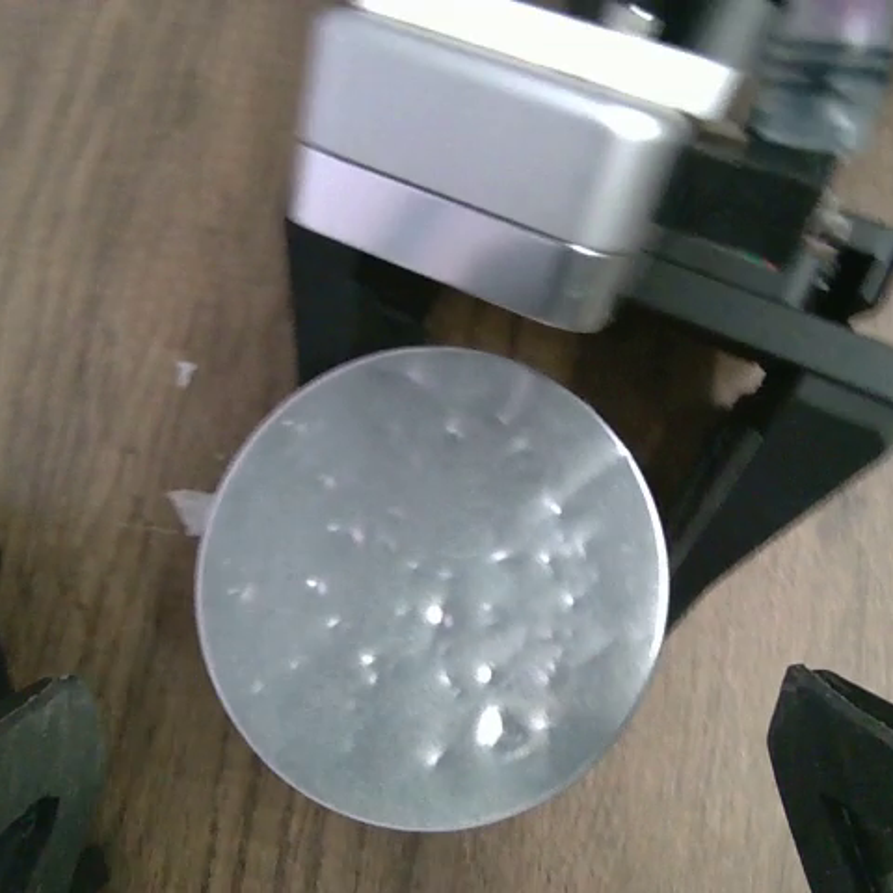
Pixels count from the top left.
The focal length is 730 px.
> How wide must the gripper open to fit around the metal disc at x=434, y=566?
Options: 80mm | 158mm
80mm
